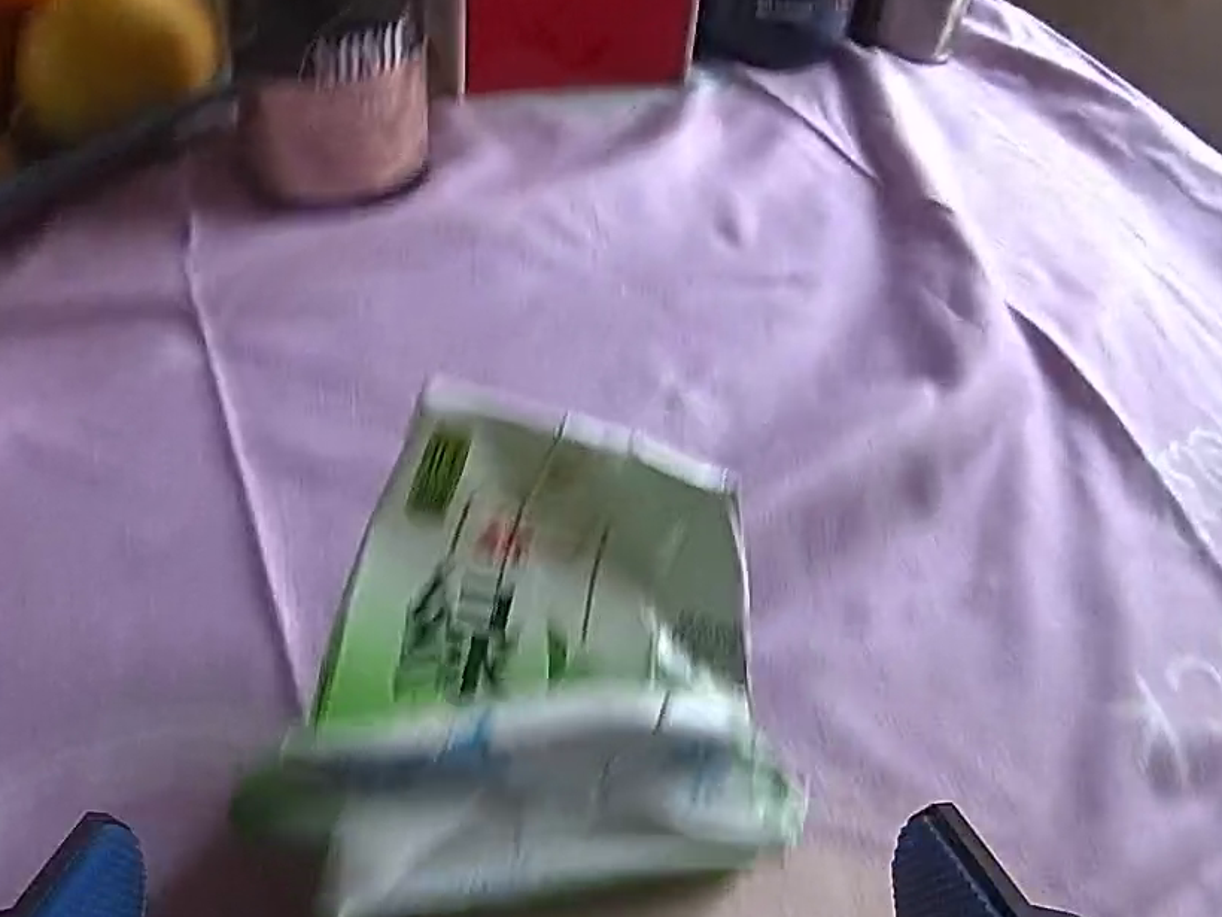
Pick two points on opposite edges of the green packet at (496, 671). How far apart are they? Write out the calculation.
Actual size ≈ 7.6 cm
Endpoints: (446, 384), (536, 896)
Size in pixels = √((536 − 446)² + (896 − 384)²) = 520 px
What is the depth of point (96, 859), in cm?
9.9
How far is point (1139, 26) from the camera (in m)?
0.903
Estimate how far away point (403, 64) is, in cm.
24.8
